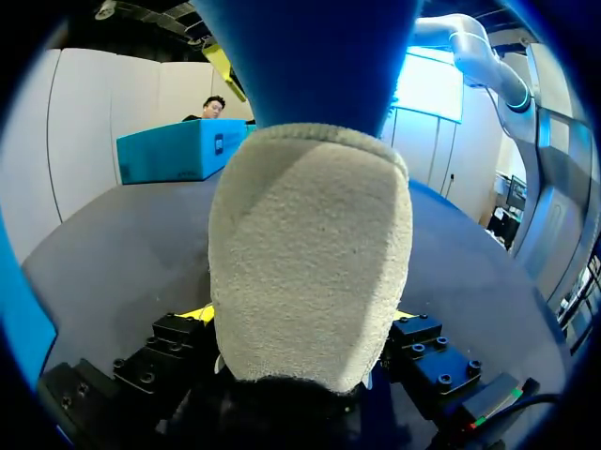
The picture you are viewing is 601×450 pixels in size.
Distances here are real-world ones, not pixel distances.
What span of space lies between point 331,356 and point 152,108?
2765 millimetres

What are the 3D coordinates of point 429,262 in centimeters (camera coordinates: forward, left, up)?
(20.1, -15.8, -4.1)

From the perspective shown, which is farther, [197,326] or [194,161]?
[194,161]

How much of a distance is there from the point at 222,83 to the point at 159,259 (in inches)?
113.92

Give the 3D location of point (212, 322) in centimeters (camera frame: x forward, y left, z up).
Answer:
(7.4, 3.7, -4.0)

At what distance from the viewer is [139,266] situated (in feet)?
0.514

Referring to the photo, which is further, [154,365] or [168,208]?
[168,208]

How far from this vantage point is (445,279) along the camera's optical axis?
6.86 inches

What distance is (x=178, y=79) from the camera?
63.70 inches

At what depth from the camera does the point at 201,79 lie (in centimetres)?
186.7

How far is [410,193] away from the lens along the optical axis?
0.442 metres

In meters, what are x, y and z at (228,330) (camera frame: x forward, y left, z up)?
(0.054, 0.022, -0.032)

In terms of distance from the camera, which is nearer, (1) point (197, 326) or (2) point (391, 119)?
(1) point (197, 326)

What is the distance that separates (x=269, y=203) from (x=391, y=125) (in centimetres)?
234.8

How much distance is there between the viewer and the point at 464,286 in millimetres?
163

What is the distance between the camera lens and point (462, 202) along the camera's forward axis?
1925 mm

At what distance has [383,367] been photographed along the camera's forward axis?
0.063 meters

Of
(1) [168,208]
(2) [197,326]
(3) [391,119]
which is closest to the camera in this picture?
(2) [197,326]

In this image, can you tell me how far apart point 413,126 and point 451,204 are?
1.898 m

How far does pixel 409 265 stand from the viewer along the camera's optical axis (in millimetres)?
195

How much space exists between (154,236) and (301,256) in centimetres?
24.3

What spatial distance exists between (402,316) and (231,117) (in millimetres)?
2821

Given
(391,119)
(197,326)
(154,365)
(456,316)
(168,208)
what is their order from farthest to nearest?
(391,119), (168,208), (456,316), (197,326), (154,365)
